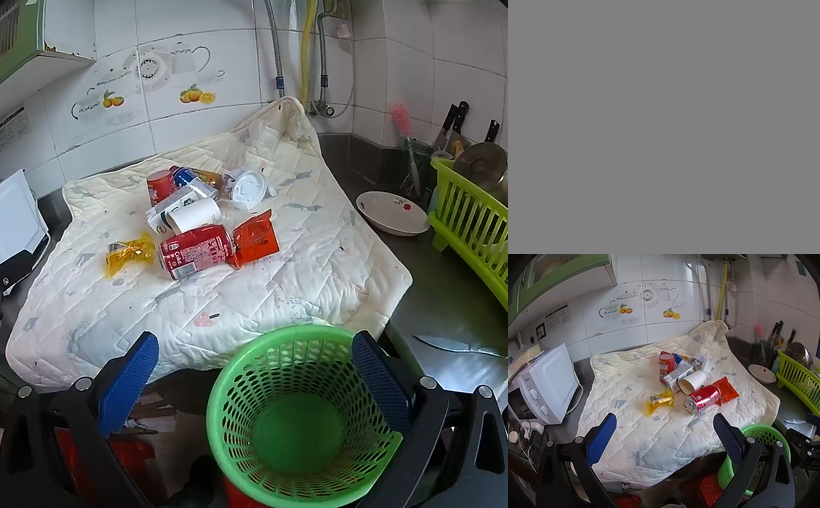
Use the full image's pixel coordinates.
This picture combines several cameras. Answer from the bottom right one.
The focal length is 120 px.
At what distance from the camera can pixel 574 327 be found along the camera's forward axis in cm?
45.5

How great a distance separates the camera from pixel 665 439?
29.6 cm

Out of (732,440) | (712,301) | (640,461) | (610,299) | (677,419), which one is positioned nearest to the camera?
(732,440)

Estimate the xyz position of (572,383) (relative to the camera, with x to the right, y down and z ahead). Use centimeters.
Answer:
(-45.3, 1.3, 46.2)

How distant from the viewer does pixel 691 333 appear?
645 mm

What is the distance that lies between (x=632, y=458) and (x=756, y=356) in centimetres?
91.9

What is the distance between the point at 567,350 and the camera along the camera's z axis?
1.634ft

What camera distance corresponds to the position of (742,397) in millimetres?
395

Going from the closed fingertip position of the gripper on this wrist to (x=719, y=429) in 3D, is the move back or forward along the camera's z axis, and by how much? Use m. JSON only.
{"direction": "back", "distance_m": 0.036}

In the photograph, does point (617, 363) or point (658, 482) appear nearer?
point (658, 482)

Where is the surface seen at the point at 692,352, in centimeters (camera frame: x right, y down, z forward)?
(14.2, -15.0, 61.7)

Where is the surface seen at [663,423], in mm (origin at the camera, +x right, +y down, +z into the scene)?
(-3, 127, 342)

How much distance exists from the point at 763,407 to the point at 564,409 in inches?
31.02

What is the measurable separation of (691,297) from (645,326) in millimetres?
312

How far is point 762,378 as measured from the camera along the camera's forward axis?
488mm

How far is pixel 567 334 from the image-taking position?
45.3cm

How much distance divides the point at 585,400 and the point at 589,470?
525mm

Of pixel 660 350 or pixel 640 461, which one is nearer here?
pixel 640 461

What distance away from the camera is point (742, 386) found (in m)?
0.444

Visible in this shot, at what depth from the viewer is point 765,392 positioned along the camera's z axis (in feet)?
1.258

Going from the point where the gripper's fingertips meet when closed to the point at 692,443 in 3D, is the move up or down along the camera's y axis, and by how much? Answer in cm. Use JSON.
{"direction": "down", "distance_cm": 13.1}

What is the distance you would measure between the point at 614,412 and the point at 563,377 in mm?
299

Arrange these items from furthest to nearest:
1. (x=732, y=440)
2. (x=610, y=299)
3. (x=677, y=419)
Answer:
(x=610, y=299) → (x=677, y=419) → (x=732, y=440)

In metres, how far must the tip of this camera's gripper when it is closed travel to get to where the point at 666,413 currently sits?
0.253

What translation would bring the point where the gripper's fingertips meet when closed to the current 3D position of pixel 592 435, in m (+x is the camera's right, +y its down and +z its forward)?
(-0.054, 0.006, -0.060)

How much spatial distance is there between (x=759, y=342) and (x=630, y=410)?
2.824 feet

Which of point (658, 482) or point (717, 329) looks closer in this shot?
point (658, 482)
